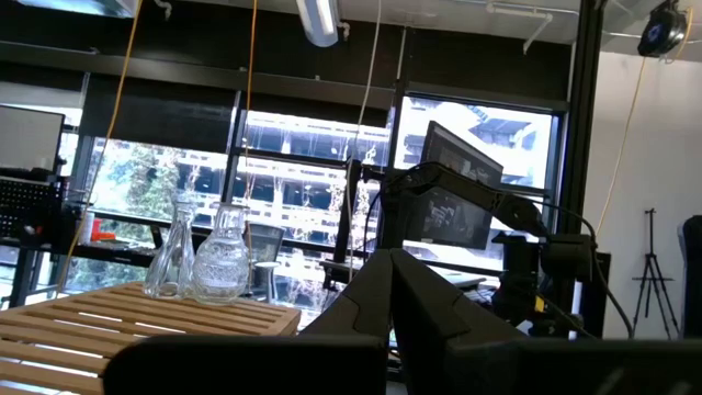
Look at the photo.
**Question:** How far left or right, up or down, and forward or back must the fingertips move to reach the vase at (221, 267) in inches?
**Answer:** Left by 7.3 in / down by 7.2 in / forward by 12.1 in.

